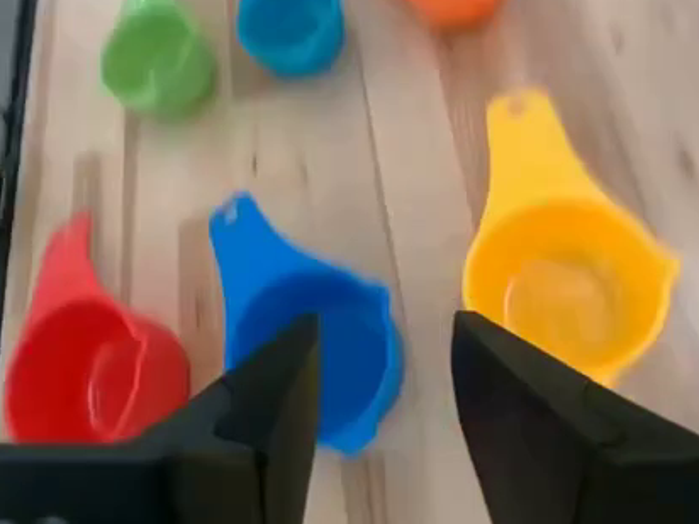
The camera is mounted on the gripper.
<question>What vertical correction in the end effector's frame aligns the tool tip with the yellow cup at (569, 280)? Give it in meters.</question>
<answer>0.049 m down</answer>
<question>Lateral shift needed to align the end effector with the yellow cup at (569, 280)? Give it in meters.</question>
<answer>0.094 m right</answer>
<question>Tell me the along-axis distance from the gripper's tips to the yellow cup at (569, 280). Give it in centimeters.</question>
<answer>13.6 cm</answer>
